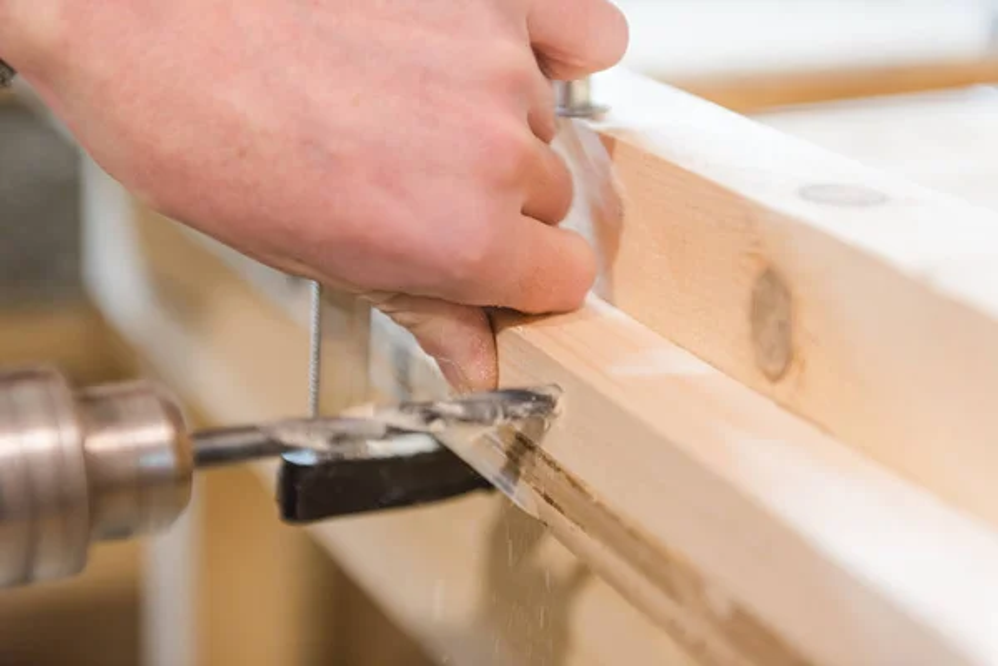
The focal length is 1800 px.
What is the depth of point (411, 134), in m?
0.52
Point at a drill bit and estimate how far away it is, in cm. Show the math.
Position in the image: (373, 427)
Edges: (197, 453), (556, 403)
Size in the image = √((556 - 197)² + (453 - 403)²) = 362 px
Physical size ≈ 10.5 cm
Depth = focal length × physical size / size in the image = 1800 × 10.5 / 362 = 52.2 cm
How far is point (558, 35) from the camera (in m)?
0.56
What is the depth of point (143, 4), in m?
0.51
